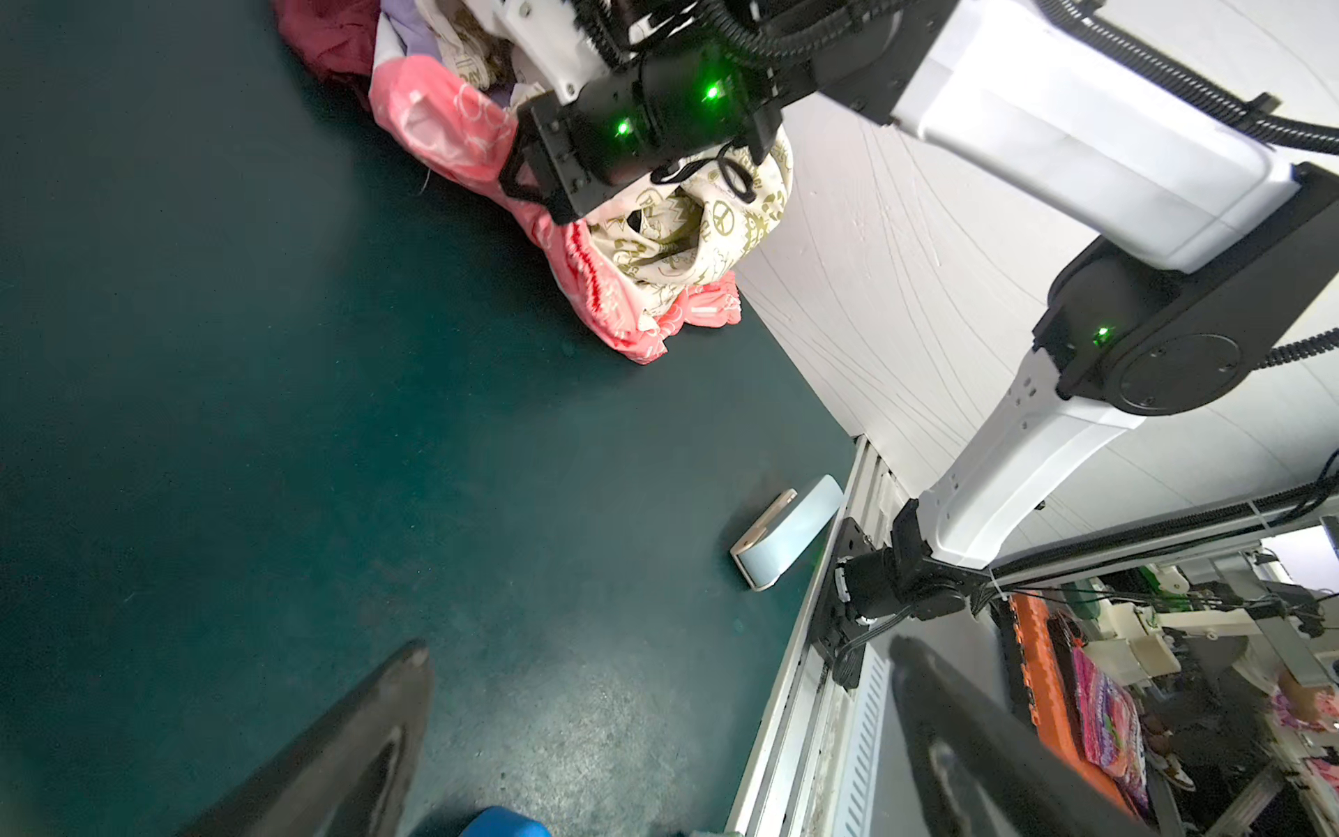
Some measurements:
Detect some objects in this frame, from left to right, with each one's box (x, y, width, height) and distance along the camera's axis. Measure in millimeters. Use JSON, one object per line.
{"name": "pink cloth", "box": [370, 56, 371, 308], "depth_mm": 344}
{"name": "white patterned cloth", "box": [416, 0, 92, 91], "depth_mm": 392}
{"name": "white patterned cloth", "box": [586, 129, 206, 190], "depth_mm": 474}
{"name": "pink cloth", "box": [1071, 648, 78, 162], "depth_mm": 622}

